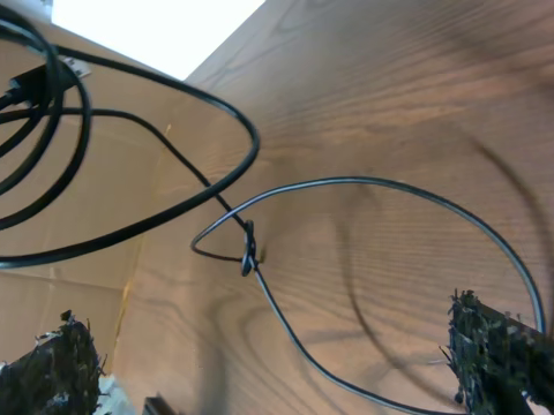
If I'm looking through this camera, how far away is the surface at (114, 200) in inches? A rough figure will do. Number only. 37
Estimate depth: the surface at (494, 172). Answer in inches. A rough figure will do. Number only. 10
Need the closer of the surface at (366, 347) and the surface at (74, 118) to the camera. surface at (366, 347)
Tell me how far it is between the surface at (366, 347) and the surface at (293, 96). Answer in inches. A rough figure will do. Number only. 13
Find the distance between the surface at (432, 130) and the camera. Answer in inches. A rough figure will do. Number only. 12
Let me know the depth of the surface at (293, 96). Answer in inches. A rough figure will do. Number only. 20
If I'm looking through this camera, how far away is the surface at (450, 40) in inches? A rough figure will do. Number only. 12
